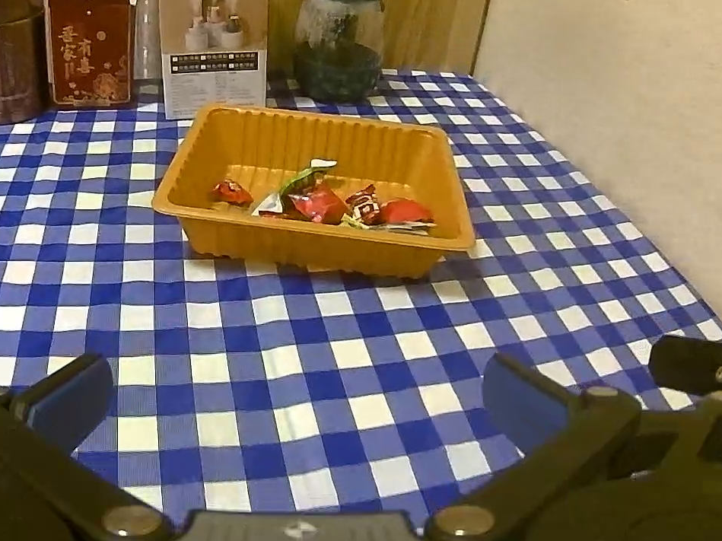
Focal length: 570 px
Measured horizontally, which side edge of the photo is a shorter distance from the white carton at pixel [209, 4]: right or left?
Answer:
Left
If the photo were flipped vertically, which side would the white carton at pixel [209, 4] be on, right or left?
Answer:
Left
